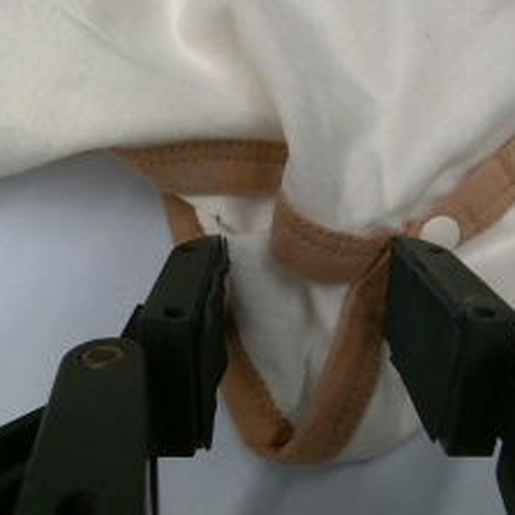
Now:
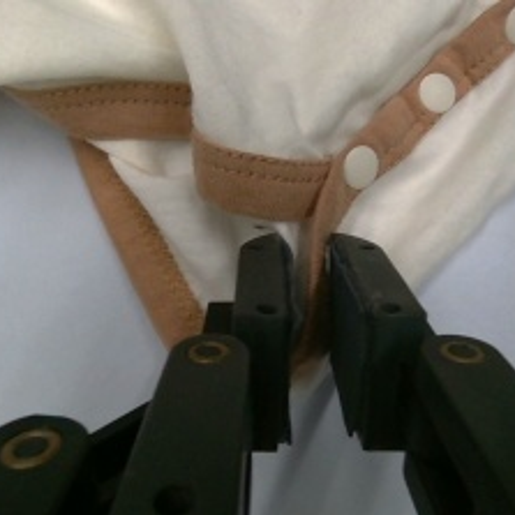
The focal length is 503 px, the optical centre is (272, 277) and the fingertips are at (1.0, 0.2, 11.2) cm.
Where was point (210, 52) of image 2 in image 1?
[309, 125]
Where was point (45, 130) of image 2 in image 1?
[141, 185]
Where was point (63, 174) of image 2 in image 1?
[153, 224]
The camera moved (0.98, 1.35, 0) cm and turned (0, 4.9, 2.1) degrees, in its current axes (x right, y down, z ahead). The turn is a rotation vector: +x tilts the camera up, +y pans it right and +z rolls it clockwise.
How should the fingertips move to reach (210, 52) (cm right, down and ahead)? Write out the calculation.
Same point in image 1: (309, 125)
Lens distortion: small
With the camera's turn undone = (309, 125) rotated by (0, -4.9, -2.1) degrees = (260, 125)
Parallax in y = 125 - 52 = 73 px
Pixels from centre = 125 - 277 = -152 px
Depth = (focal length × move down - pixels from centre × move ahead) / parallax = (503 × 1.35 - (-152) × 0) / 73 = (679.05 - 0) / 73 = 679.05 / 73 = 9.3 cm
Right of the camera = (x - centre x) × depth / focal length = (210 - 272) × 9.3 / 503 = -1.1 cm
Down from the camera = (y - centre y) × depth / focal length = (52 - 277) × 9.3 / 503 = -4.2 cm
Offset = (right, down, depth) - fingertips = (-1.1, -4.2, 9.3) - (1.0, 0.2, 11.2) = (-2.1, -4.4, -1.9) cm
Between the fingers? no
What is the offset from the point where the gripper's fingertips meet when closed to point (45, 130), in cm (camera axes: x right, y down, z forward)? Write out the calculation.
Same point in image 1: (141, 185)
Lens distortion: small
With the camera's turn undone = (141, 185) rotated by (0, -4.9, -2.1) degrees = (90, 188)
Parallax in y = 188 - 130 = 58 px
Pixels from centre = 188 - 277 = -89 px
Depth = (focal length × move down - pixels from centre × move ahead) / parallax = (503 × 1.35 - (-89) × 0) / 58 = (679.05 - 0) / 58 = 679.05 / 58 = 11.7 cm
Right of the camera = (x - centre x) × depth / focal length = (45 - 272) × 11.7 / 503 = -5.3 cm
Down from the camera = (y - centre y) × depth / focal length = (130 - 277) × 11.7 / 503 = -3.4 cm
Offset = (right, down, depth) - fingertips = (-5.3, -3.4, 11.7) - (1.0, 0.2, 11.2) = (-6.3, -3.6, 0.5) cm
Between the fingers? no
